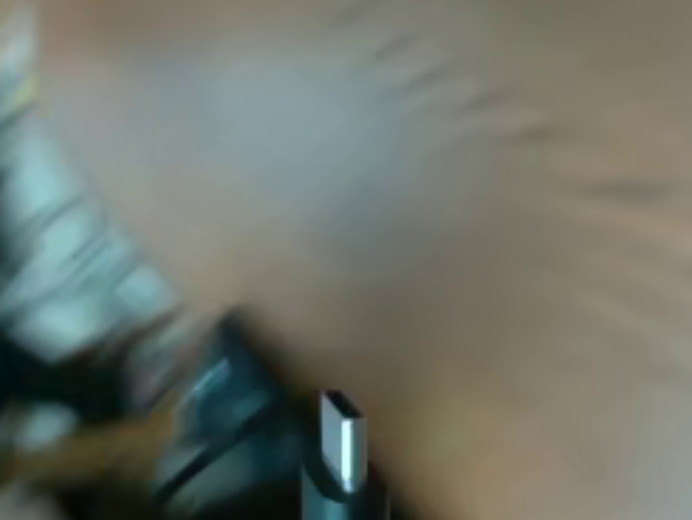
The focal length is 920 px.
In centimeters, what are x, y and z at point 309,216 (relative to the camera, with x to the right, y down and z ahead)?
(-1.8, -2.2, 47.3)

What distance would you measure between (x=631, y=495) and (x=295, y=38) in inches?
10.58

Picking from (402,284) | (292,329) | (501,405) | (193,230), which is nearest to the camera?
(501,405)

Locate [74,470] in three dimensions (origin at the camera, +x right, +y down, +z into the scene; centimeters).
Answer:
(-11.6, 9.0, 39.0)

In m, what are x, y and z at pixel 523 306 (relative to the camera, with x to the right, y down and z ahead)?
(0.070, 0.019, 0.358)

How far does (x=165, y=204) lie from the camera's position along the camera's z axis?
24.20 inches

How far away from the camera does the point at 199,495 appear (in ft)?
1.38

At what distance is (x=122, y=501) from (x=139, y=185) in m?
0.31

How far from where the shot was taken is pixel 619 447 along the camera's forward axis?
330 millimetres

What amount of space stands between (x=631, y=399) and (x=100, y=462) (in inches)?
8.92

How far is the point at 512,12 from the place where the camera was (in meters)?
0.34

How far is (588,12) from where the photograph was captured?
31.2cm

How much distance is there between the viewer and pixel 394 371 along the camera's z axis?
1.424ft

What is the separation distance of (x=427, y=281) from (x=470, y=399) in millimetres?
55

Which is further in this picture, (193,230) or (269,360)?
(193,230)

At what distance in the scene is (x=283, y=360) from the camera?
1.704 ft

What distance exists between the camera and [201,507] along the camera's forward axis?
0.41 m

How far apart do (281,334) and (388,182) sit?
0.14m

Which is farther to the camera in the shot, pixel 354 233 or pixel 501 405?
pixel 354 233

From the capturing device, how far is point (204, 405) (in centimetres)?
53.1

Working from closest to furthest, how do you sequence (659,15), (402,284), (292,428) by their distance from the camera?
(659,15), (402,284), (292,428)

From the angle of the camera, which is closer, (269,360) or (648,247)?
(648,247)

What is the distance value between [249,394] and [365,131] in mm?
159
